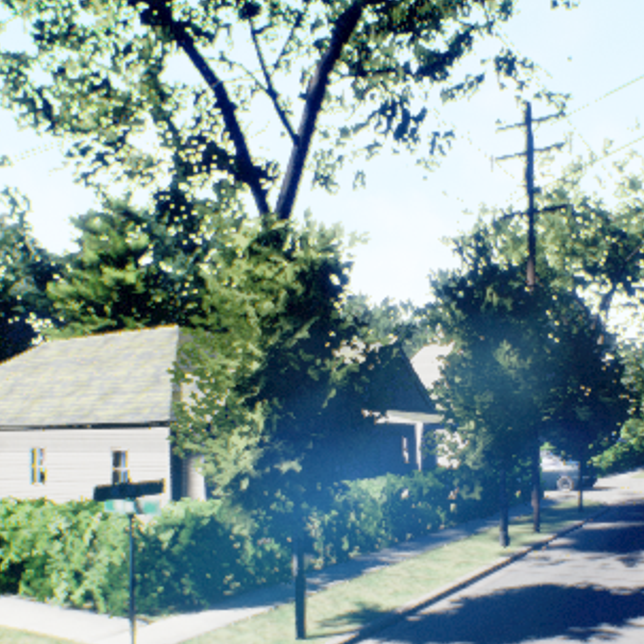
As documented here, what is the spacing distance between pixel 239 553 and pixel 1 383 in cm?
2668

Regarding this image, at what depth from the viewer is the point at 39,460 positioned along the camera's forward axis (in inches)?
1247

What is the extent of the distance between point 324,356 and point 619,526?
14083 millimetres

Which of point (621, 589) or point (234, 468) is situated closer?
point (234, 468)

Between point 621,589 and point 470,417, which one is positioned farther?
point 470,417

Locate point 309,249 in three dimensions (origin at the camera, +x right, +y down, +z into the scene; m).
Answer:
(-0.11, -0.89, 9.42)

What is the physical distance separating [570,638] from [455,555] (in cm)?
607

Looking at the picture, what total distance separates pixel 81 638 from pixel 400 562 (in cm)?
694

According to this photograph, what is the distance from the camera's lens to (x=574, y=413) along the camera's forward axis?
70.1 ft

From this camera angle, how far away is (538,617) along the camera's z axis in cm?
1017

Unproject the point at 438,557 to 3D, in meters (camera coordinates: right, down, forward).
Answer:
(2.71, 5.48, 14.87)

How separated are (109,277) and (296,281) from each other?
5761 centimetres

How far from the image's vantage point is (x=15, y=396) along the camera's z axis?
32.9 metres

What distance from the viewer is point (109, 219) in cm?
6845

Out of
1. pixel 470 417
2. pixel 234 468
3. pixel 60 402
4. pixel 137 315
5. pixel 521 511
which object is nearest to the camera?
pixel 234 468

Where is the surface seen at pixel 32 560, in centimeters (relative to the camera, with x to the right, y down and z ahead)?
(-520, 444, 1280)

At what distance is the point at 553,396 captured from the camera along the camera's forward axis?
14962mm

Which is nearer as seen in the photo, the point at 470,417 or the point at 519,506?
the point at 470,417

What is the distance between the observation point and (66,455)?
28033 millimetres

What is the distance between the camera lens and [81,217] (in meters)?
70.8

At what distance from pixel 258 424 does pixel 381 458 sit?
27.3 meters

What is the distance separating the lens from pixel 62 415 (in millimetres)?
28702

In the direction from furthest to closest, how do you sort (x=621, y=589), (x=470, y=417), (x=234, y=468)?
(x=470, y=417), (x=621, y=589), (x=234, y=468)
